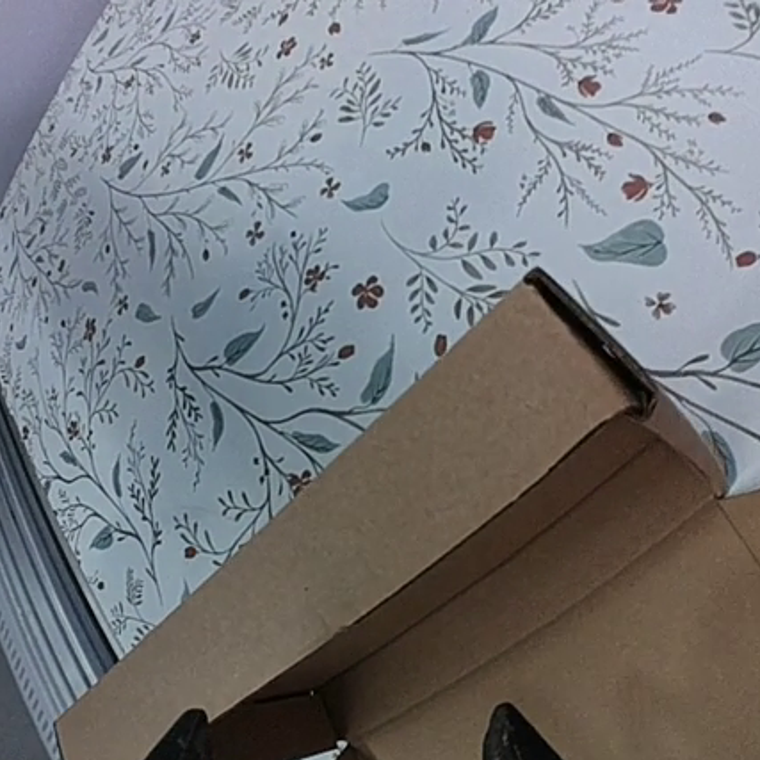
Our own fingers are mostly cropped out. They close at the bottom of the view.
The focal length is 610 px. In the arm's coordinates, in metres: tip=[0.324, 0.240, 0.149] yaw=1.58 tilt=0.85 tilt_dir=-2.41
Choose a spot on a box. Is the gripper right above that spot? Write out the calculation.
Box: at (691, 639)
Going straight down, the gripper lands at: (577, 613)
Gap right in the image ~ 0.043 m
Gap up in the image ~ -0.010 m
Image right, in the arm's axes = (cos(yaw), sin(yaw)) = (cos(1.58), sin(1.58)) = (-0.009, 1.000)
Image up, in the arm's axes = (-sin(yaw), cos(yaw)) = (-1.000, -0.009)
Move = gap right * image right + gap up * image up = 0.043 * (-0.009, 1.000) + (-0.010) * (-1.000, -0.009) = (0.010, 0.043) m
Target = tip + move = (0.324, 0.240) + (0.010, 0.043) = (0.334, 0.283) m
Distance to move = sqrt(0.010**2 + 0.043**2) = 0.044 m
Lined up (within 0.02 m)? 0.044 >= 0.02, so no
